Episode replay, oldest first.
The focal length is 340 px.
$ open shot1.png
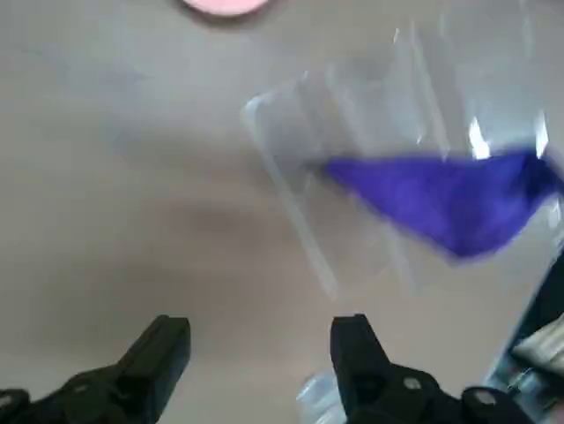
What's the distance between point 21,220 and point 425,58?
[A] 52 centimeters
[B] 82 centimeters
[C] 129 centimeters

A

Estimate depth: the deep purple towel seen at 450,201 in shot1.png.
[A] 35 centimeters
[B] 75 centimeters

A

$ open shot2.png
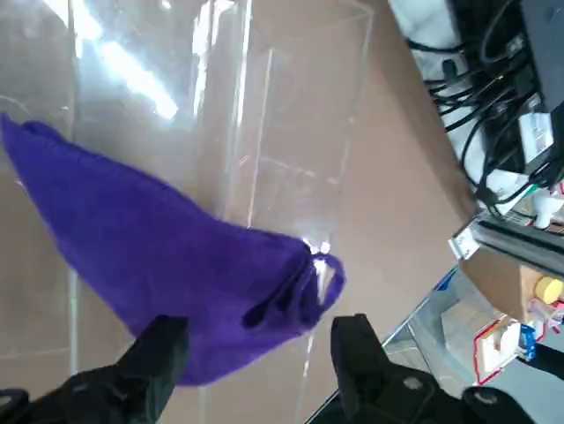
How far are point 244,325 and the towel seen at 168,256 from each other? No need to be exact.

6 centimeters

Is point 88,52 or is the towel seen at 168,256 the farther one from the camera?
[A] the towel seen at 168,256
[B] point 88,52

B

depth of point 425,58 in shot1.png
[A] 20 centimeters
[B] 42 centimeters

B

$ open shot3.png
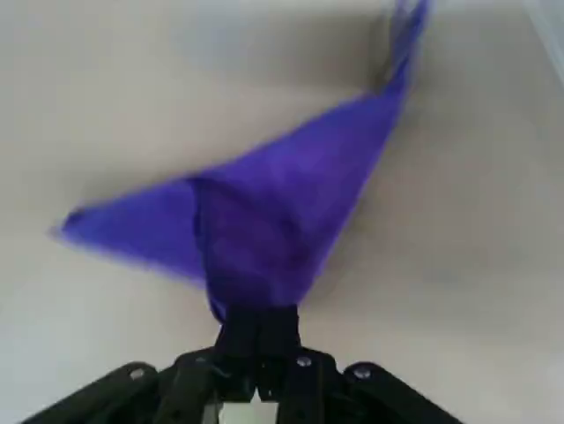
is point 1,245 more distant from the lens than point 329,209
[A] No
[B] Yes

B

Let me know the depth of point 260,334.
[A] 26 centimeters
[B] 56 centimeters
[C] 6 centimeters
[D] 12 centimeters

D

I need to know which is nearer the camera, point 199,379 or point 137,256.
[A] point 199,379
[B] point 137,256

A

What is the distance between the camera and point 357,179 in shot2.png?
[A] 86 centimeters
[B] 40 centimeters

B

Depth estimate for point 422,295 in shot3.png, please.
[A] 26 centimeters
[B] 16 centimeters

A

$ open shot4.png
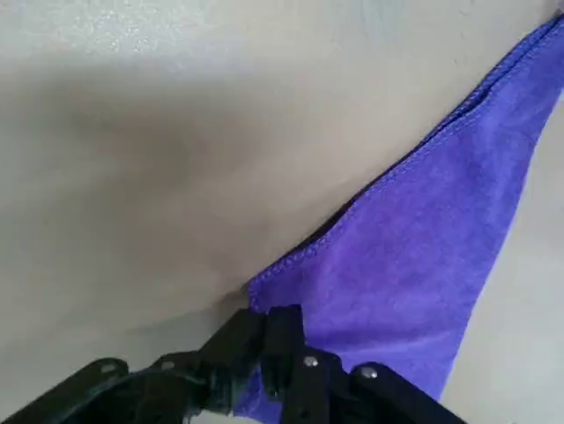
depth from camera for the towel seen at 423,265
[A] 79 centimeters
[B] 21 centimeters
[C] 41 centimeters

B

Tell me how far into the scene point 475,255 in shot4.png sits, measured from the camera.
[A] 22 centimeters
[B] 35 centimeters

A

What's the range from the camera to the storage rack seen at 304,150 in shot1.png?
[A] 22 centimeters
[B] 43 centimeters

B

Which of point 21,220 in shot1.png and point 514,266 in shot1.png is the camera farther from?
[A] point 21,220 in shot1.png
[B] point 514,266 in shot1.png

B

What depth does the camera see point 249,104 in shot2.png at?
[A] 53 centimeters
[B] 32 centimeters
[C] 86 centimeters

B

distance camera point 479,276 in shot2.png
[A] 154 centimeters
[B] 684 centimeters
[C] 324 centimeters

A

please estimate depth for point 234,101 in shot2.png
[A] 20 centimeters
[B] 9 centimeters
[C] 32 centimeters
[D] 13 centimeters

C

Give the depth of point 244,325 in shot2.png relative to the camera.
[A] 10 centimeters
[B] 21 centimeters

B

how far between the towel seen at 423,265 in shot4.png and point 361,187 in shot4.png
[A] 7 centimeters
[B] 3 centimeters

A

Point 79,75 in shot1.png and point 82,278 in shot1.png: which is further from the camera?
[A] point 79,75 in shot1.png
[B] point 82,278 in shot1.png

B

